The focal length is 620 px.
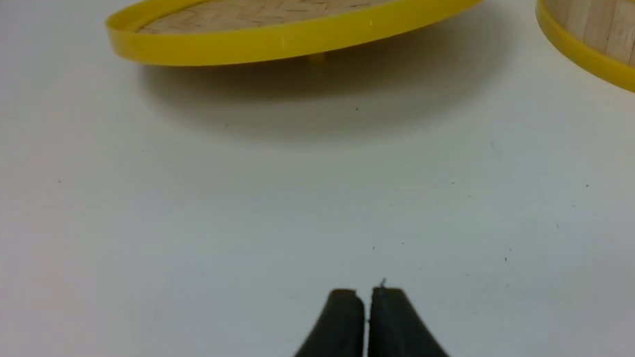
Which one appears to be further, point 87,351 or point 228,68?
point 228,68

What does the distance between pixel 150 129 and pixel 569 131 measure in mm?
259

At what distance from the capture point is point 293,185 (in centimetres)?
34.9

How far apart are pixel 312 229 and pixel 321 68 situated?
160 mm

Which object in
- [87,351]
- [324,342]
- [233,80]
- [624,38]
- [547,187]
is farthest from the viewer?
[233,80]

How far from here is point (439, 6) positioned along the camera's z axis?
33.2cm

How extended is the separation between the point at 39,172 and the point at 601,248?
0.311m

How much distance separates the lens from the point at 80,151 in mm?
387

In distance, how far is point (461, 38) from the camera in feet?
1.512

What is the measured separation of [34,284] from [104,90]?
0.173m

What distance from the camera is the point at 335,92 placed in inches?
16.43

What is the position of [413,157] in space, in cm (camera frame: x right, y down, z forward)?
(5.6, -1.2, 35.9)

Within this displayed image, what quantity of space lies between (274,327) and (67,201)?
0.151 m

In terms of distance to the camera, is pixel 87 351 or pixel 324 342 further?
pixel 87 351

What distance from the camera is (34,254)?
323 millimetres

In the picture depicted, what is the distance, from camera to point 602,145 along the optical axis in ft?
1.163

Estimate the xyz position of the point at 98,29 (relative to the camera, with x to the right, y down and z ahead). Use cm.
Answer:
(-17.4, -11.8, 50.9)

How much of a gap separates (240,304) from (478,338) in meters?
0.108

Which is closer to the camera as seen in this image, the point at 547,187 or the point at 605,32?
the point at 547,187

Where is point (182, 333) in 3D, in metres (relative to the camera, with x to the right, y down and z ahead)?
(-0.059, 0.068, 0.278)

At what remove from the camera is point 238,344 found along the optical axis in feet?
0.889

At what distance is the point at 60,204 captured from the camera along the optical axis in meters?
0.351

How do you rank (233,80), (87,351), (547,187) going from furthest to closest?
(233,80) → (547,187) → (87,351)
